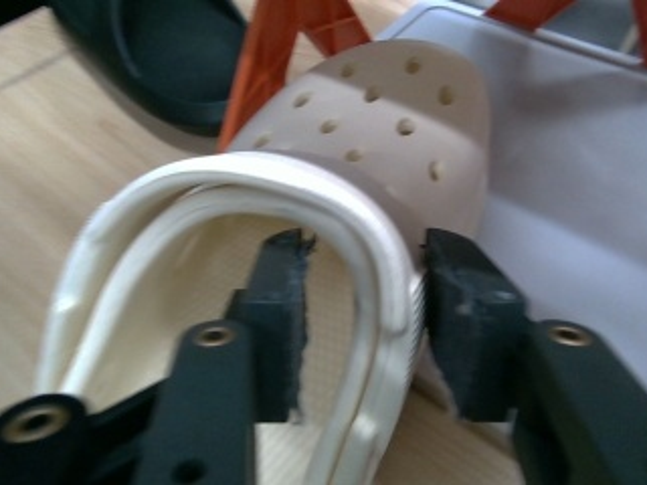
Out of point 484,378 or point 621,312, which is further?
point 621,312

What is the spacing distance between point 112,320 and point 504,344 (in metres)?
0.093

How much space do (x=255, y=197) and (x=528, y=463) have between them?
6.9cm

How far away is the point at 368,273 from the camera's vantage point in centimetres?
9.1

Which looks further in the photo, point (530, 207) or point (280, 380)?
point (530, 207)

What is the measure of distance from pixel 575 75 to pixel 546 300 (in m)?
0.170

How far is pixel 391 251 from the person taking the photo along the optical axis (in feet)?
0.286

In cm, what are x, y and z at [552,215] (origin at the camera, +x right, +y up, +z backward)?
(11.1, 1.3, -21.1)

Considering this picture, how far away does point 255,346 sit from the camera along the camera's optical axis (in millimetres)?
74

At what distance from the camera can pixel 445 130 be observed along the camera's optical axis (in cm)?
14.2

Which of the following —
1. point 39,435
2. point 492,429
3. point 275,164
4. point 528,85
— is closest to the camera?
point 39,435

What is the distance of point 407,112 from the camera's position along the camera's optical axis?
148mm

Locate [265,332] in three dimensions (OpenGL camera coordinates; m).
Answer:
(-0.010, -0.015, -0.074)

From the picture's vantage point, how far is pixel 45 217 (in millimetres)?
237

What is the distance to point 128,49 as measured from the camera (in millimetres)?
270

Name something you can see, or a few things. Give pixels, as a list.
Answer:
- cream clog [235, 243]

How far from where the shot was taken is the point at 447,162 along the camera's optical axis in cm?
13.4
